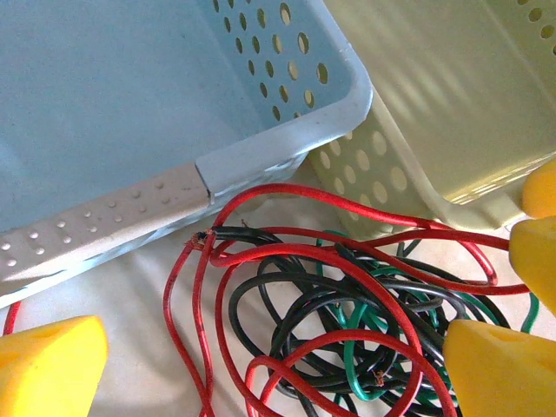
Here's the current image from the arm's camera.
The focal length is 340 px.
Prompt: What's the camera's distance to the point at (42, 108)?
Response: 17.7 centimetres

Prompt: is the camera less than 20 centimetres away from the point at (422, 187)
Yes or no?
Response: yes

Prompt: Tell me which of the point at (444, 160) and the point at (193, 191) sits nearer to the lens.
Response: the point at (193, 191)

Prompt: is the point at (395, 306) further away than 6 centimetres from cam
Yes or no?
Response: yes

Prompt: Estimate the distance from the camera to the point at (527, 199).
Response: 10.9 centimetres

Prompt: What is the direct line distance between the point at (193, 191) and the point at (444, 160)?
Response: 17.8 centimetres

Prompt: I'd like the distance from the camera to the point at (393, 188).
Response: 12.6 centimetres

